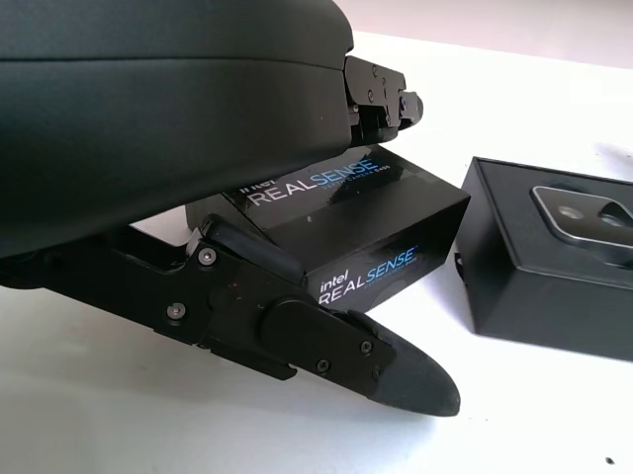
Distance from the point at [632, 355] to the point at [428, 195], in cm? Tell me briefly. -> Roughly 10.4cm.
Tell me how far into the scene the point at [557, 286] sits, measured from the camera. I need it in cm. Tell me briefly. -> 13.8cm, roughly.
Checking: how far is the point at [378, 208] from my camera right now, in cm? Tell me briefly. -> The depth is 15.3cm.
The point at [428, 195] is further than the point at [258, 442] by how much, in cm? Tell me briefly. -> by 3.7cm
